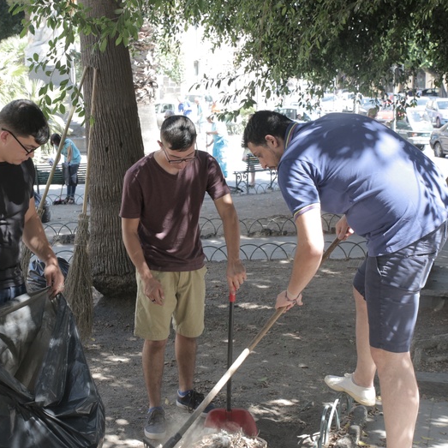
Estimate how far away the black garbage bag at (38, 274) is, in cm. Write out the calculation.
Opposite edges: (27, 273), (68, 273)
Real size ≈ 23.4 cm
Apparent size = 68 - 27 = 41 px
Focal length ≈ 750 px
Depth = focal length * real size / apparent size = 750 * 23.4 / 41 = 428.0 cm
